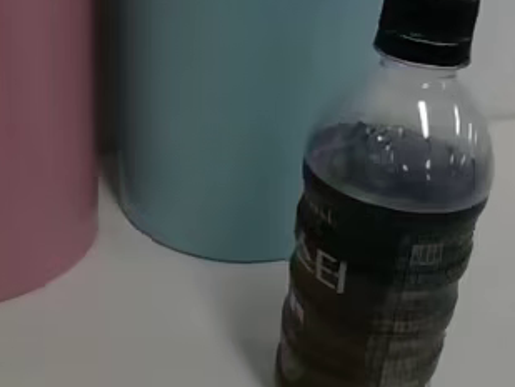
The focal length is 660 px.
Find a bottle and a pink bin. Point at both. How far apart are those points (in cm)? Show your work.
Bottle: pixel (392, 199), depth ≈ 21.4 cm
Pink bin: pixel (17, 172), depth ≈ 29.5 cm
Gap in the image plane ≈ 16.3 cm
Depth gap = 29.5 - 21.4 = 8.1 cm
Distance = √(gap in the image plane² + depth gap²) = √(16.3² + 8.1²) = 18.2 cm
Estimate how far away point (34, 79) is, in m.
0.28
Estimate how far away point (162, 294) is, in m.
0.35
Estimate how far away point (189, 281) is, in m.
0.36
